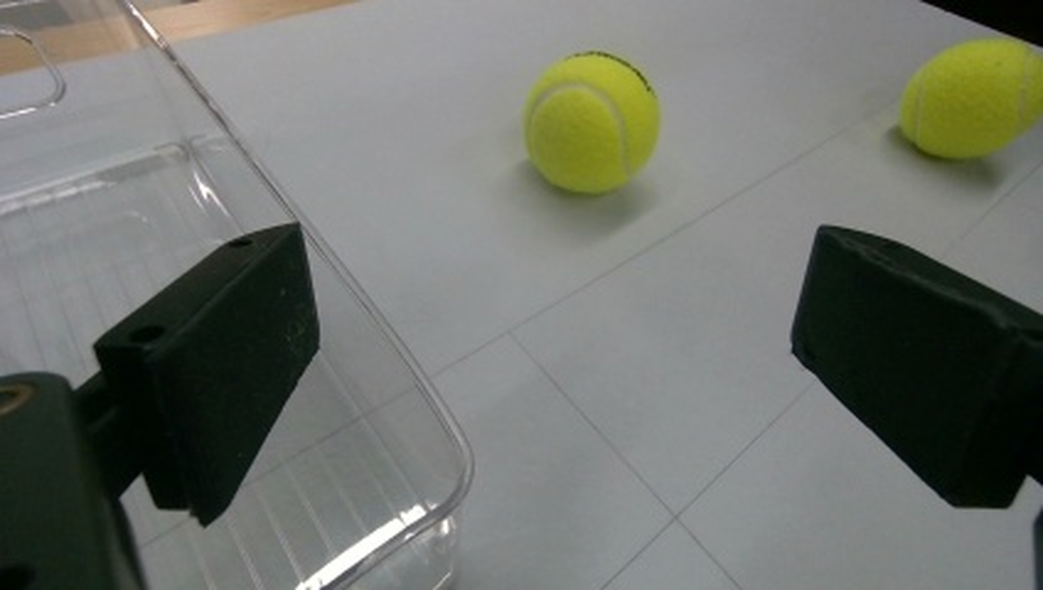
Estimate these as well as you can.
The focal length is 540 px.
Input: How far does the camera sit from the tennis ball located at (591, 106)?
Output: 23.0 centimeters
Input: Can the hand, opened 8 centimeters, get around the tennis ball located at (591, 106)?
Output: yep
